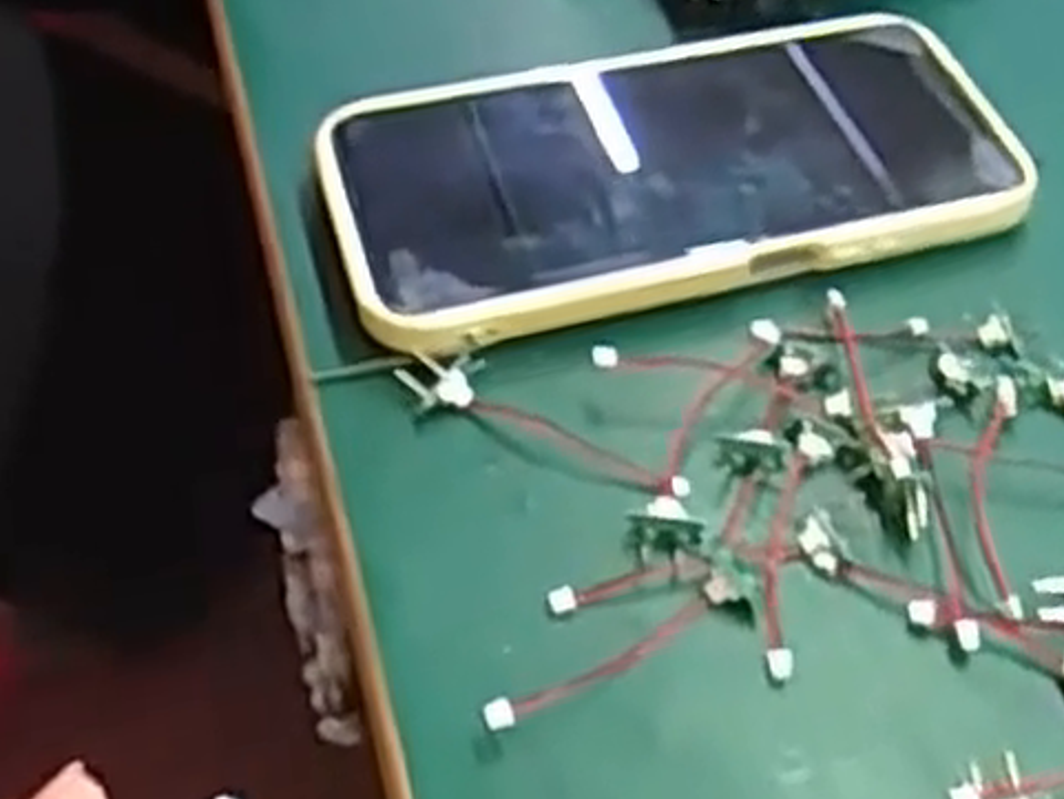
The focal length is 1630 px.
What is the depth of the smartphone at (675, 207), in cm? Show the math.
Edges: (334, 243), (989, 100)
Physical size parallel to the image plane ≈ 16.7 cm
Size in pixels = √((989 − 334)² + (243 − 100)²) = 670 px
Distance from the camera = focal length × physical size / size in pixels = 1630 × 16.7 / 670 = 40.6 cm
